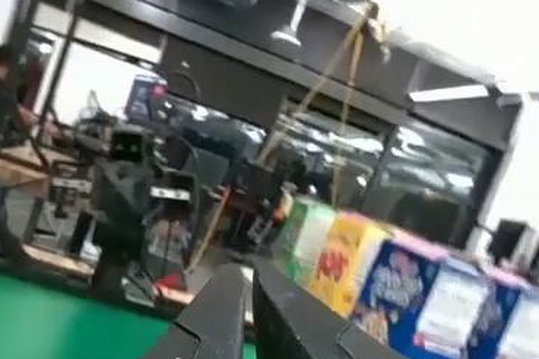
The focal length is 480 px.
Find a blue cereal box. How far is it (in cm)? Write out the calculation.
Pixel: (424, 292)
Edge pixels: (367, 280), (471, 324)
Size in pixels = √((471 − 367)² + (324 − 280)²) = 113 px
Real size ≈ 7.4 cm
Distance = focal length × real size / size in pixels = 480 × 7.4 / 113 = 31.4 cm
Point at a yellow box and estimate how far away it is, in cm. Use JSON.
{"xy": [355, 238], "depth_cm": 42.9}
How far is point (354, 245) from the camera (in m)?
0.423
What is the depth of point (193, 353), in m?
0.065
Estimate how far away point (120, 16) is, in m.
3.742
